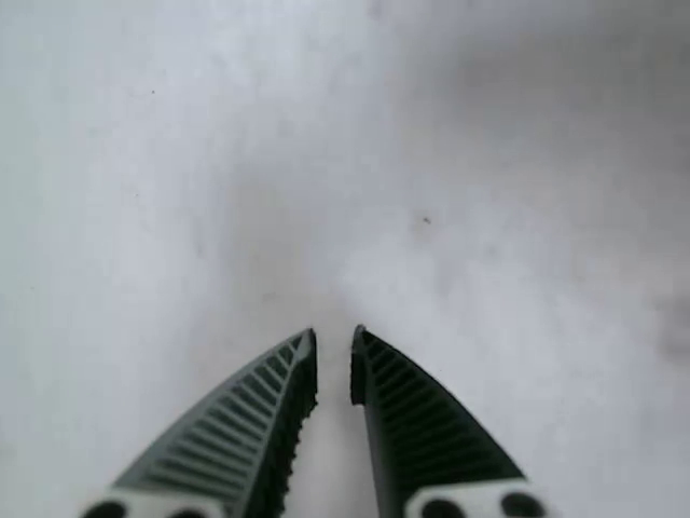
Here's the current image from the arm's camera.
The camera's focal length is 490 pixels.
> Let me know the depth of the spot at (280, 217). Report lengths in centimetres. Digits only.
15.6
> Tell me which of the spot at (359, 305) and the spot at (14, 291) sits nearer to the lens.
spot at (359, 305)
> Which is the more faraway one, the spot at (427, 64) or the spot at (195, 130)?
spot at (195, 130)
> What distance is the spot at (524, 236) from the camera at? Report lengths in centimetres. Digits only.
12.3
